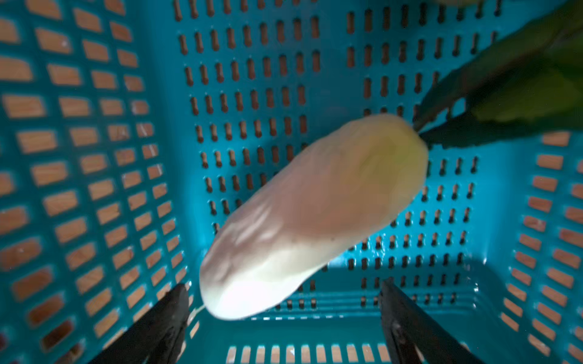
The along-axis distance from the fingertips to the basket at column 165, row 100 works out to 63 millimeters.
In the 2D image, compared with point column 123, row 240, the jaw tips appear lower.
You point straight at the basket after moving 67 millimeters left and 71 millimeters up.
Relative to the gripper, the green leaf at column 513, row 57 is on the right.
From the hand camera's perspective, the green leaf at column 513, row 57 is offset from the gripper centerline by 90 millimeters up.
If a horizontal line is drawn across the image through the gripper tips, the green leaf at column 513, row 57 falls above it.
